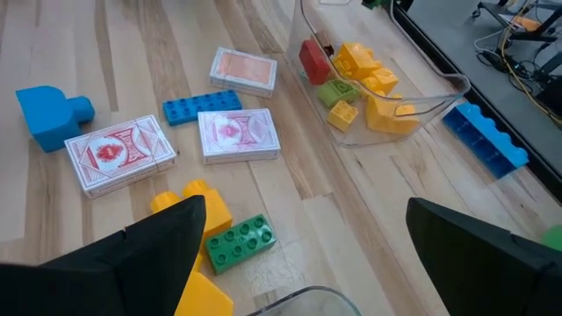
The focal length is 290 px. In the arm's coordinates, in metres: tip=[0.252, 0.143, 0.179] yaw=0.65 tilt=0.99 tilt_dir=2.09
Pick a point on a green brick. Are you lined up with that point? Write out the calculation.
Green brick: pixel (233, 246)
Spot straight below the gripper: (250, 297)
Gap right in the image ~ -0.021 m
Gap up in the image ~ 0.041 m
Image right, in the arm's axes = (cos(yaw), sin(yaw)) = (cos(0.65), sin(0.65)) = (0.796, 0.605)
Image up, in the arm's axes = (-sin(yaw), cos(yaw)) = (-0.605, 0.796)
Move = gap right * image right + gap up * image up = -0.021 * (0.796, 0.605) + 0.041 * (-0.605, 0.796) = (-0.042, 0.020) m
Target = tip + move = (0.252, 0.143) + (-0.042, 0.020) = (0.210, 0.163) m
Distance to move = sqrt((-0.042)**2 + 0.020**2) = 0.047 m
Lined up (within 0.02 m)? 0.047 >= 0.02, so no
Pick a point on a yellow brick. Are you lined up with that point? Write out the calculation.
Yellow brick: pixel (342, 114)
Spot straight below the gripper: (250, 297)
Gap right in the image ~ 0.103 m
Gap up in the image ~ 0.217 m
Image right, in the arm's axes = (cos(yaw), sin(yaw)) = (cos(0.65), sin(0.65)) = (0.796, 0.605)
Image up, in the arm's axes = (-sin(yaw), cos(yaw)) = (-0.605, 0.796)
Move = gap right * image right + gap up * image up = 0.103 * (0.796, 0.605) + 0.217 * (-0.605, 0.796) = (-0.049, 0.235) m
Target = tip + move = (0.252, 0.143) + (-0.049, 0.235) = (0.203, 0.378) m
Distance to move = sqrt((-0.049)**2 + 0.235**2) = 0.240 m
Lined up (within 0.02 m)? 0.240 >= 0.02, so no
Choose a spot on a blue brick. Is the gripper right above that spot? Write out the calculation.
Blue brick: pixel (182, 109)
Spot straight below the gripper: (250, 297)
Gap right in the image ~ -0.101 m
Gap up in the image ~ 0.209 m
Image right, in the arm's axes = (cos(yaw), sin(yaw)) = (cos(0.65), sin(0.65)) = (0.796, 0.605)
Image up, in the arm's axes = (-sin(yaw), cos(yaw)) = (-0.605, 0.796)
Move = gap right * image right + gap up * image up = -0.101 * (0.796, 0.605) + 0.209 * (-0.605, 0.796) = (-0.207, 0.105) m
Target = tip + move = (0.252, 0.143) + (-0.207, 0.105) = (0.045, 0.248) m
Distance to move = sqrt((-0.207)**2 + 0.105**2) = 0.232 m
Lined up (within 0.02 m)? 0.232 >= 0.02, so no
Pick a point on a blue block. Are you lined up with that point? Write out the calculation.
Blue block: pixel (504, 157)
Spot straight below the gripper: (250, 297)
Gap right in the image ~ 0.363 m
Gap up in the image ~ 0.198 m
Image right, in the arm's axes = (cos(yaw), sin(yaw)) = (cos(0.65), sin(0.65)) = (0.796, 0.605)
Image up, in the arm's axes = (-sin(yaw), cos(yaw)) = (-0.605, 0.796)
Move = gap right * image right + gap up * image up = 0.363 * (0.796, 0.605) + 0.198 * (-0.605, 0.796) = (0.169, 0.377) m
Target = tip + move = (0.252, 0.143) + (0.169, 0.377) = (0.421, 0.520) m
Distance to move = sqrt(0.169**2 + 0.377**2) = 0.413 m
Lined up (within 0.02 m)? 0.413 >= 0.02, so no
